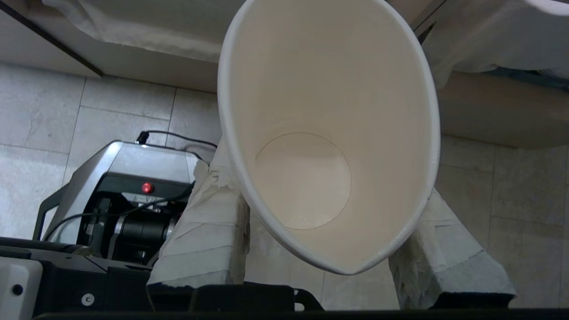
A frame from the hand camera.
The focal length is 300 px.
**Say the depth of the point at (547, 161). Answer in centimetres. Roughly is fine.**
Approximately 127 centimetres.

**Say the depth of the point at (119, 92). Answer in centimetres. Roughly is fine.**
Approximately 112 centimetres.

**Say the depth of the point at (559, 134). Answer in centimetres. Roughly is fine.**
Approximately 97 centimetres.

**Say the depth of the point at (168, 81). Answer in centimetres. Roughly is fine.**
Approximately 105 centimetres.

**Say the depth of the point at (89, 85). Answer in centimetres. Roughly is fine.**
Approximately 111 centimetres.

**Say the depth of the point at (157, 121). Answer in centimetres. Roughly is fine.**
Approximately 113 centimetres.

**Find the distance between the point at (5, 120) and the camera. Answer in centimetres. Roughly is fine.**
109 centimetres.

